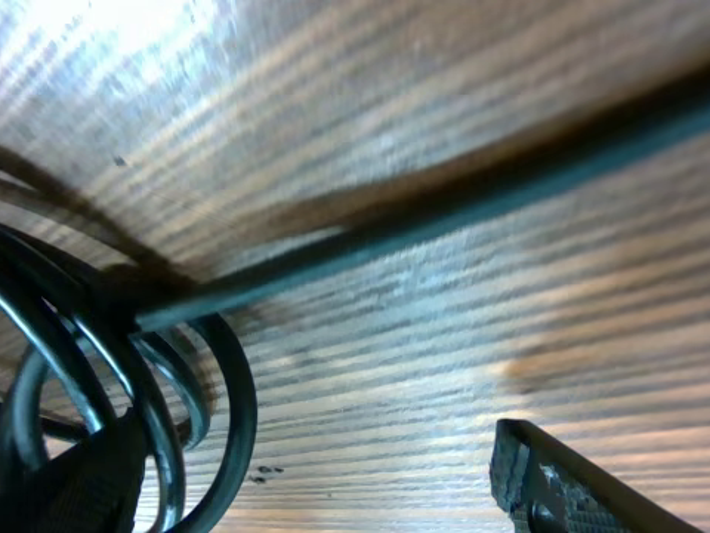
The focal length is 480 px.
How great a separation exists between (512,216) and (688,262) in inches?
1.00

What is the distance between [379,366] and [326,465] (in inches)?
2.41

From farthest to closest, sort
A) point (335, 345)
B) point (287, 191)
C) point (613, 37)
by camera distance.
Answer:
point (335, 345) > point (287, 191) > point (613, 37)

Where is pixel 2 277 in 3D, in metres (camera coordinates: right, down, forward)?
(-0.063, 0.002, 0.081)

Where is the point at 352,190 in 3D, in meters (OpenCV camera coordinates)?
(0.000, -0.011, 0.069)

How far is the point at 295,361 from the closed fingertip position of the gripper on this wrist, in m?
0.019

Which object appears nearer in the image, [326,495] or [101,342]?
[101,342]

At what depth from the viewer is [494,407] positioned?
105mm

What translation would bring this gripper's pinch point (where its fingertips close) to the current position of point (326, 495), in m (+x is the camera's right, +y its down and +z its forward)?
(-0.004, 0.045, 0.071)

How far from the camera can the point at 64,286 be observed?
87mm

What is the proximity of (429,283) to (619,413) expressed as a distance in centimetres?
5.2

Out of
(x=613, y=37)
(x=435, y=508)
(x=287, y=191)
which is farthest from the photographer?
(x=435, y=508)

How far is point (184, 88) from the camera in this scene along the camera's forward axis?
6.1cm

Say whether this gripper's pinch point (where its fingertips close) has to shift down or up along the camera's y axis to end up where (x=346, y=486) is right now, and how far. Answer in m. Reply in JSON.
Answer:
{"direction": "down", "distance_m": 0.037}

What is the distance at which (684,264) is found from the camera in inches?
2.74

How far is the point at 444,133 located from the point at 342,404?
7.6cm

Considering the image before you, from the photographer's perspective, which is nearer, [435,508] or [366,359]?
[366,359]

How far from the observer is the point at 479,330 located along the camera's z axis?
0.087 meters

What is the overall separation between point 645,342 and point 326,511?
138mm

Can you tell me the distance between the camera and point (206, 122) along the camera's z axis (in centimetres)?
6.5

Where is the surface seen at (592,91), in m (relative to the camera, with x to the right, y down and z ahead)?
(0.026, -0.019, 0.054)

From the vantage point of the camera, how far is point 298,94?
0.060m

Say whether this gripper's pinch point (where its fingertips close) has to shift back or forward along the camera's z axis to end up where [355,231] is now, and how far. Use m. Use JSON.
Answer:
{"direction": "back", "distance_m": 0.020}

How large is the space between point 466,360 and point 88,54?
0.080 m

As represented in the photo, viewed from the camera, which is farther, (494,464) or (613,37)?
(494,464)

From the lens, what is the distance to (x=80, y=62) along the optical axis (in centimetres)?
6.1

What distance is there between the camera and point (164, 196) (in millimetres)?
76
